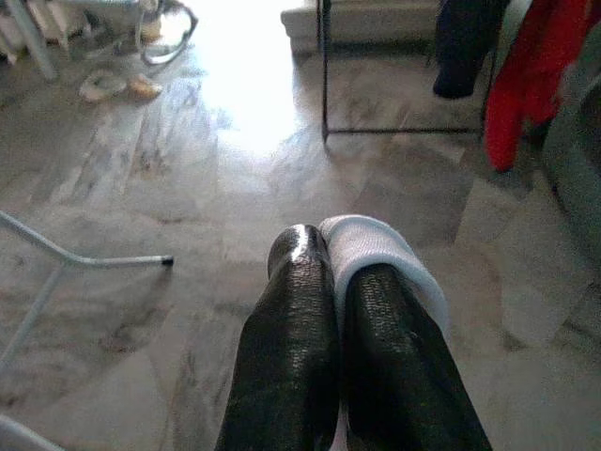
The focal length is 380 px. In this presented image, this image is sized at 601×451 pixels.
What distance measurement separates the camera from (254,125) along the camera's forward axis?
1425 millimetres

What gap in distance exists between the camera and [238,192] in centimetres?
116.0

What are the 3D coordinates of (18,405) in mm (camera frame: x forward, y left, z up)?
(795, 599, -378)

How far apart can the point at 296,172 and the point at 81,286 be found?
678mm

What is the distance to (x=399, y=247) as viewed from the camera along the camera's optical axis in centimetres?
7.9

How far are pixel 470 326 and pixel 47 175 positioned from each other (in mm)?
1348

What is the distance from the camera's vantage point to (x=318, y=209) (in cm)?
109.5

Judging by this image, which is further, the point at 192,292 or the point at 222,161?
the point at 222,161

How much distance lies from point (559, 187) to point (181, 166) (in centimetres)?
113.4

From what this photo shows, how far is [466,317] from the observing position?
85.1cm

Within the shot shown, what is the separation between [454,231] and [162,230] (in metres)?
0.791

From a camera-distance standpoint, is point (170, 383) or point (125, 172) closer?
point (170, 383)

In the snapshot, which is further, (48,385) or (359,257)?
(48,385)

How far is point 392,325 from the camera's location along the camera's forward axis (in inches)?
2.34

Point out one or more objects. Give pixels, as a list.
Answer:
- black clothes rack (325,76)
- white cloth (377,246)

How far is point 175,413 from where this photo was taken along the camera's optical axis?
2.481 feet

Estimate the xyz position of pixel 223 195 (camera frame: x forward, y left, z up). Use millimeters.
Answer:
(1152, 243, 87)

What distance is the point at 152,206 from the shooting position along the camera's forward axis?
113.3cm
